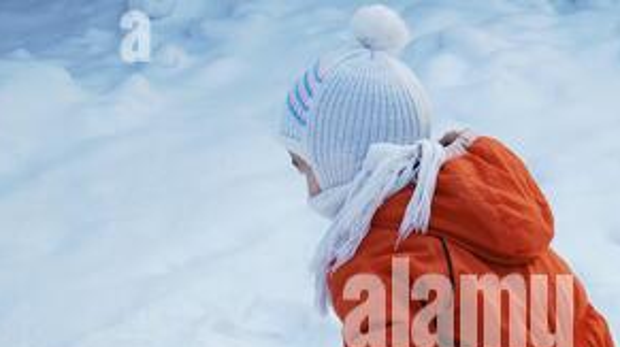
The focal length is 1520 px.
Input: In this picture, how far from the camera is the white scarf?
Output: 2.0m from the camera.
Input: How far away does the point at [488, 328] sit from the point where this was shot?
Output: Its depth is about 2.0m.
Input: what depth is the point at [401, 160] at
Output: The camera is 2.0m from the point at [401, 160].
Input: What's the 3D distance the point at [401, 160] to the point at [461, 288]?
Output: It's about 0.2m.
Input: What depth would a depth sensor at the camera report for the point at [422, 169]?
Output: 2.0m, roughly.
Input: What's the camera depth reading for the point at [461, 288]?
Output: About 2.0m from the camera.
